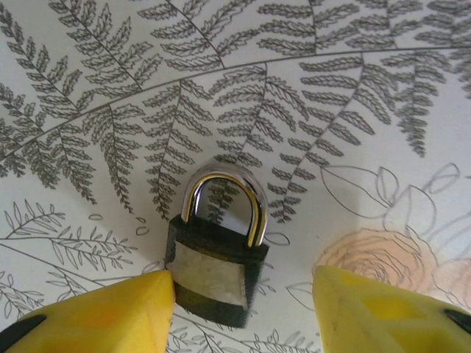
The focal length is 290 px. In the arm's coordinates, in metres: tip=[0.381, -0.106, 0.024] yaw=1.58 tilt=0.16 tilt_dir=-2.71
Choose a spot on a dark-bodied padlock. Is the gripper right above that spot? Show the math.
Dark-bodied padlock: pixel (215, 262)
Going straight down, the gripper lands at: (243, 281)
Offset right in the image ≈ -0.008 m
Offset up in the image ≈ 0.011 m
Image right, in the arm's axes = (cos(yaw), sin(yaw)) = (cos(1.58), sin(1.58)) = (-0.009, 1.000)
Image up, in the arm's axes = (-sin(yaw), cos(yaw)) = (-1.000, -0.009)
Move = offset right · image right + offset up · image up = -0.008 · (-0.009, 1.000) + 0.011 · (-1.000, -0.009) = (-0.011, -0.008) m
New position = tip + move = (0.381, -0.106) + (-0.011, -0.008) = (0.370, -0.114) m
Length of the move = √((-0.011)² + (-0.008)²) = 0.014 m
Lined up (within 0.02 m)? 0.014 < 0.02, so yes
